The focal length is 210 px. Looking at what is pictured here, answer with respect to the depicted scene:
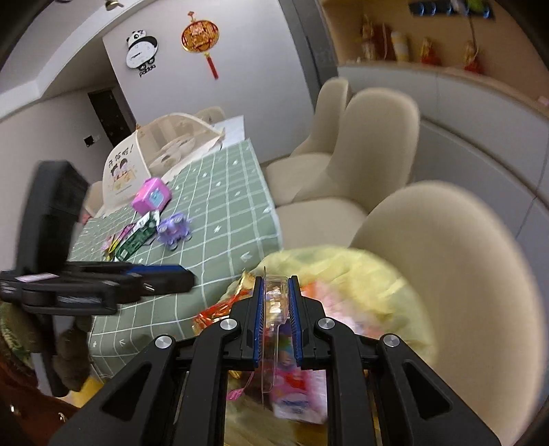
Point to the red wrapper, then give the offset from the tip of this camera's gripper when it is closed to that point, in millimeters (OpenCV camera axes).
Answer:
(213, 314), offset (-54, 36, 40)

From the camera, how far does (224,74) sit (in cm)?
159.8

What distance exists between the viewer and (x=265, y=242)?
1.058 ft

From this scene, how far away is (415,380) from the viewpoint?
1.75 inches

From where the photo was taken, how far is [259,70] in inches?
63.67

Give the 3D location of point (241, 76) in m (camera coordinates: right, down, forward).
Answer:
(-0.319, -1.501, 1.641)

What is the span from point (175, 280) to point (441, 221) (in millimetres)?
232

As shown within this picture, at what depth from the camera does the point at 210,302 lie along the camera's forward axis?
28.4cm

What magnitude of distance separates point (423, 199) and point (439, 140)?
23.59 inches

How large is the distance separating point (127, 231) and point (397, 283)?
0.54 metres

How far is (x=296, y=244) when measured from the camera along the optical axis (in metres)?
0.78

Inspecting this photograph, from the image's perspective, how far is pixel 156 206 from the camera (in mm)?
495

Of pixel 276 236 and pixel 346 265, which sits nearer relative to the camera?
pixel 346 265

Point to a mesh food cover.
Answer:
(165, 151)

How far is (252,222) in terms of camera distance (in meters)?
0.36

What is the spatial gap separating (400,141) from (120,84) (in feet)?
8.27

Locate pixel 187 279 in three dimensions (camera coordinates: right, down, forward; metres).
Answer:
(-0.067, 0.037, 0.151)

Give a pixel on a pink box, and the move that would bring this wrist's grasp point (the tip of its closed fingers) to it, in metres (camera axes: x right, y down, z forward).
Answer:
(151,199), offset (-0.318, -0.118, 0.348)

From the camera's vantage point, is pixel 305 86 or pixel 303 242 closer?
pixel 303 242

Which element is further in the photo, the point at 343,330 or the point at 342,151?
the point at 342,151

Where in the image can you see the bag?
(371,274)
